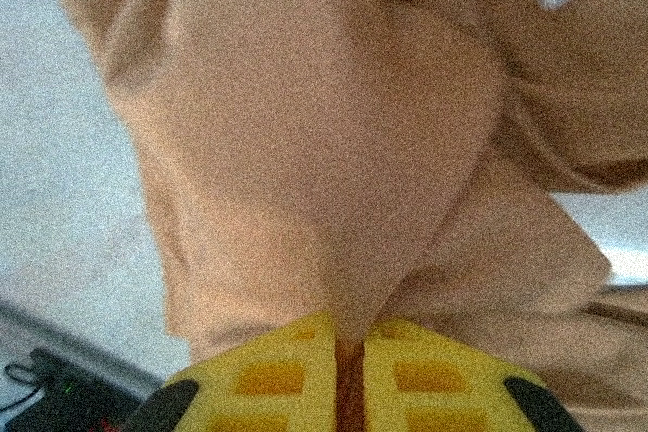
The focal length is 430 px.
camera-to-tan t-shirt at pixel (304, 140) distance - 9.6 cm.
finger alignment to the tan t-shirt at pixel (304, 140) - Left 1.0 cm, then up 3.6 cm.
